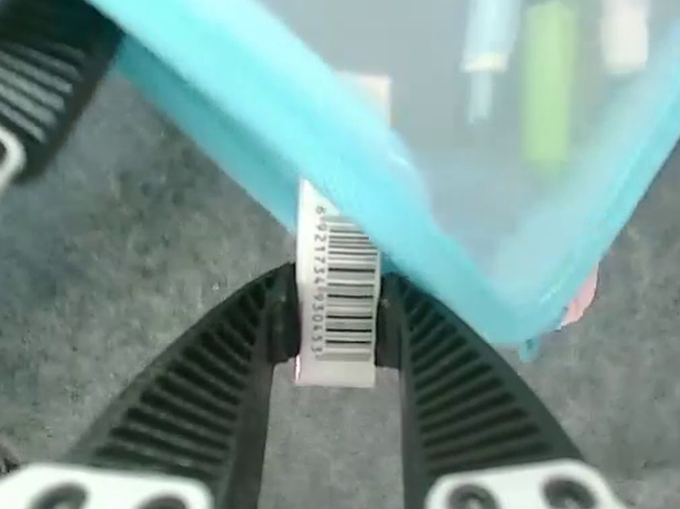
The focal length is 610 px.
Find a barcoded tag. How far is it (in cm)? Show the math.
Location: (337, 334)
Edges: (333, 385), (340, 214)
Size in pixels = sqrt((340 - 333)**2 + (385 - 214)**2) = 171 px
Actual size ~ 3.6 cm
Distance from the camera = focal length * actual size / size in pixels = 610 * 3.6 / 171 = 12.8 cm
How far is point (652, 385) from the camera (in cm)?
26.2
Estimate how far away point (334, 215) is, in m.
0.125
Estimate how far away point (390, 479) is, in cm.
27.1
